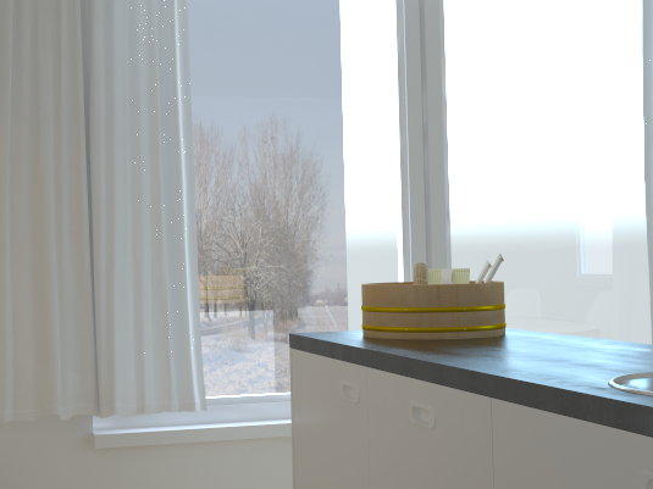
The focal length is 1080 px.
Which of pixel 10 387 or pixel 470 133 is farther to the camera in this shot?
pixel 470 133

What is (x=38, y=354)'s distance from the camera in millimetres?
3737

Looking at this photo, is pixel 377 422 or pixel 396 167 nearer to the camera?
pixel 377 422

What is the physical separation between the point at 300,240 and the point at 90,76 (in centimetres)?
104

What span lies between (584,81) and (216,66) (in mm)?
1596

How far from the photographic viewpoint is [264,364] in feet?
13.7

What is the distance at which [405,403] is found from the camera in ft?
7.47

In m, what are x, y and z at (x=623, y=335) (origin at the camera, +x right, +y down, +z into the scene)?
(1.25, 0.39, 4.70)

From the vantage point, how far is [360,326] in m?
4.32

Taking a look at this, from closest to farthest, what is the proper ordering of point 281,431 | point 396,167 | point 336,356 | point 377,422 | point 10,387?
point 377,422
point 336,356
point 10,387
point 281,431
point 396,167

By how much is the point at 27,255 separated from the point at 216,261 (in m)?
0.74

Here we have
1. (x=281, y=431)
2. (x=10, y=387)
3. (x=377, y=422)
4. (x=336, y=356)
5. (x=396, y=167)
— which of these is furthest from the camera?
(x=396, y=167)

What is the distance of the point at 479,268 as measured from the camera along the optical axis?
177 inches

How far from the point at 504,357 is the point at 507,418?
1.19 feet

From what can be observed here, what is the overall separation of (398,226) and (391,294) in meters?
1.62

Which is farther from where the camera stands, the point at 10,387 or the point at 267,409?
the point at 267,409

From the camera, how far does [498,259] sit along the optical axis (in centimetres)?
308

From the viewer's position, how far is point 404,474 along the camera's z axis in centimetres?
229

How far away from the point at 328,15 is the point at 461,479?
8.69 feet

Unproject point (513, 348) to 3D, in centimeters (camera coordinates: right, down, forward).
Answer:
(41, 23, 245)

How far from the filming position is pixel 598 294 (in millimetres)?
4668

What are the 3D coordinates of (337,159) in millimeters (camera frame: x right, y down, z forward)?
(41, -340, 4302)

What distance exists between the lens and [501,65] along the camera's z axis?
454 cm
